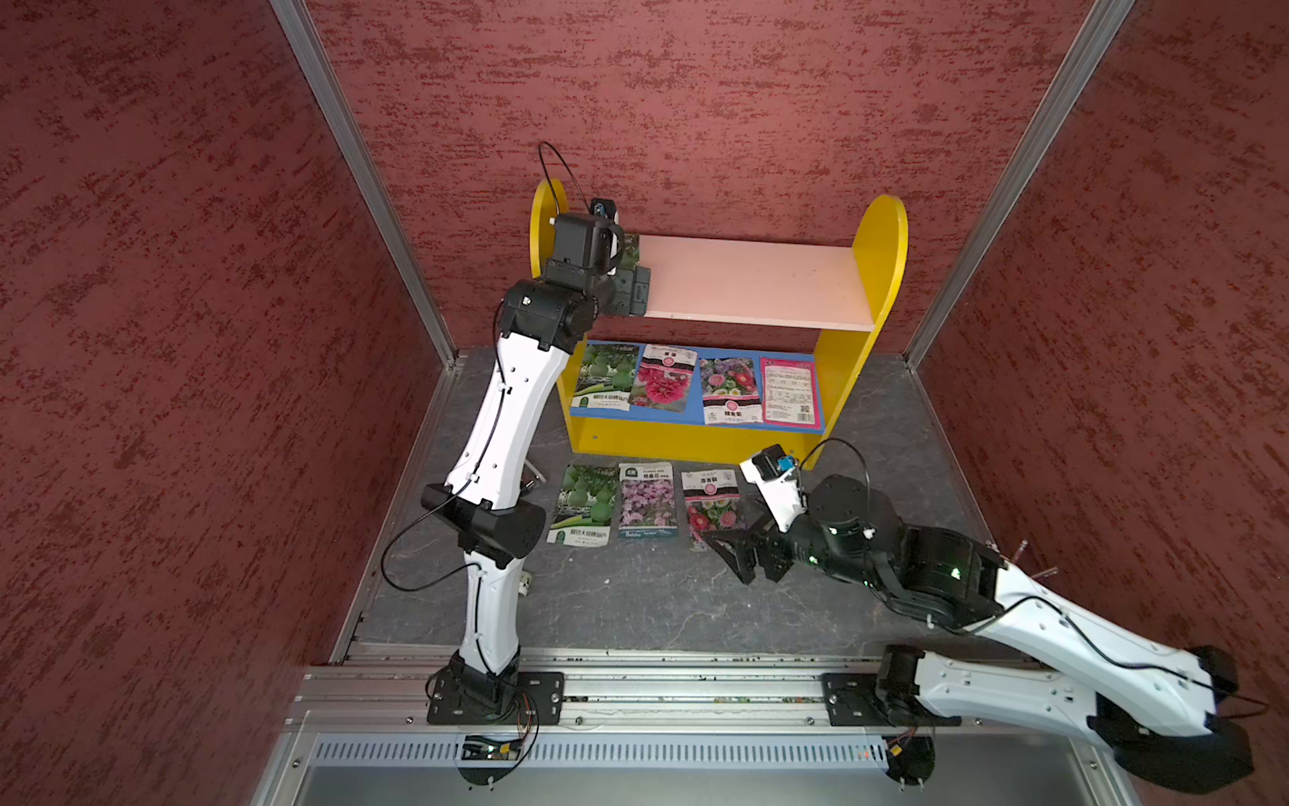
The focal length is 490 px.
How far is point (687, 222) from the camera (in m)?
0.984
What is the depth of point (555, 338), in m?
0.499
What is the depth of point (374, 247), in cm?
95.9
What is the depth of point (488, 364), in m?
1.215
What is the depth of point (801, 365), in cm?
101.1
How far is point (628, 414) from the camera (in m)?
0.941
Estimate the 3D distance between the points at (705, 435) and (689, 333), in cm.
29.9
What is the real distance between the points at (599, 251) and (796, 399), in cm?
55.3
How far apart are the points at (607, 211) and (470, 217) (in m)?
0.484
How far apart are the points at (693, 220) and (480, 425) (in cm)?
66.5
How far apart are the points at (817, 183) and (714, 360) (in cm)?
39.0
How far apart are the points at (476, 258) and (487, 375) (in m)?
0.286
